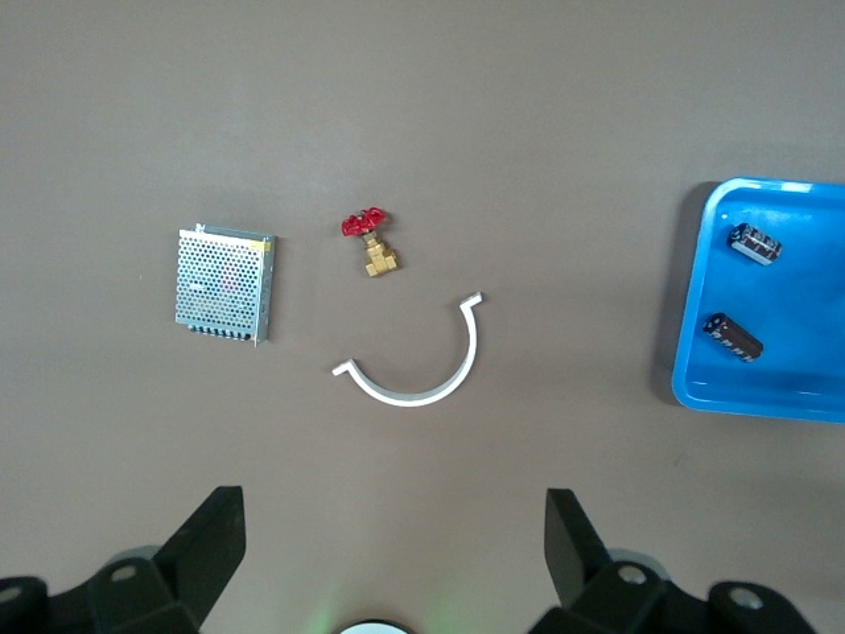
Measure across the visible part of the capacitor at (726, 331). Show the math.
Actual size ≈ 7.0 cm
Endpoints: (709, 318), (758, 356)
Size in the image = √((758 − 709)² + (356 − 318)²) = 62 px
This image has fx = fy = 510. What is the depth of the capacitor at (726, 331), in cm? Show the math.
Distance from the camera = focal length × actual size / size in the image = 510 × 7.0 / 62 = 57.6 cm
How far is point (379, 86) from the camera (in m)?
0.571
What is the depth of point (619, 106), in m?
0.562
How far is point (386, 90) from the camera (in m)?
0.571
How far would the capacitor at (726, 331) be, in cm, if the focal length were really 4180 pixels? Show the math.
Distance from the camera = focal length × actual size / size in the image = 4180 × 7.0 / 62 = 471.9 cm
